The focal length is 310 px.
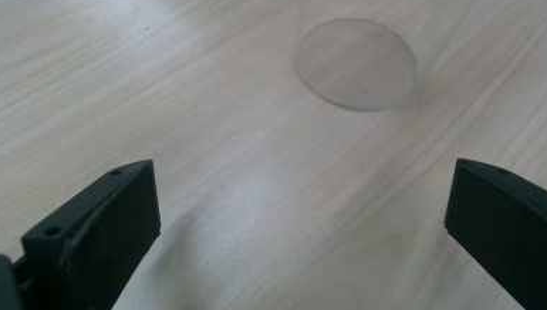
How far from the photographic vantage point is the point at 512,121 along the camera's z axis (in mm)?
139

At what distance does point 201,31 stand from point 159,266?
115 millimetres

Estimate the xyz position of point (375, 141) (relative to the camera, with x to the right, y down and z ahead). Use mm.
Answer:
(43, -6, 131)

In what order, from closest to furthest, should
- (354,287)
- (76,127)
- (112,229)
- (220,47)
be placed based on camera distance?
(112,229), (354,287), (76,127), (220,47)

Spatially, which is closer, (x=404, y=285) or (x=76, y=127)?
(x=404, y=285)

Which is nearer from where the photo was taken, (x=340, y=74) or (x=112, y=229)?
(x=112, y=229)

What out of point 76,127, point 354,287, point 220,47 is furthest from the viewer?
point 220,47

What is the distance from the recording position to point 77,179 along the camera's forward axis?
0.12m

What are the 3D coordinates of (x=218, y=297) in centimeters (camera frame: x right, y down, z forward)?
(-1.8, 4.7, 10.2)

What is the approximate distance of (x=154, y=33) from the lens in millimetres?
157

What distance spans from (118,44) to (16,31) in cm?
5.4

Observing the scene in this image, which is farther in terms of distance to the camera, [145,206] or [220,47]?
[220,47]

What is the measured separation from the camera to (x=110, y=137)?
0.417 feet

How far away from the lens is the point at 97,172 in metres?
0.12

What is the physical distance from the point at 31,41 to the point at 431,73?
0.20 m

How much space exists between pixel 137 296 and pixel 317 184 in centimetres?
7.4

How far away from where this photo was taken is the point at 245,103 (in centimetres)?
13.8

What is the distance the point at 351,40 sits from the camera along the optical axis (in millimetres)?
152

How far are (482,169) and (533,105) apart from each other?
98mm

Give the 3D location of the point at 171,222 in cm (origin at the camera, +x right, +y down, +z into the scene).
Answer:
(-3.7, 2.5, 11.2)

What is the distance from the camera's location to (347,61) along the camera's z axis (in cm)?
14.8

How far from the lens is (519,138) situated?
0.443ft

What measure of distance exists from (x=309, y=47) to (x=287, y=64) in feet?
0.04
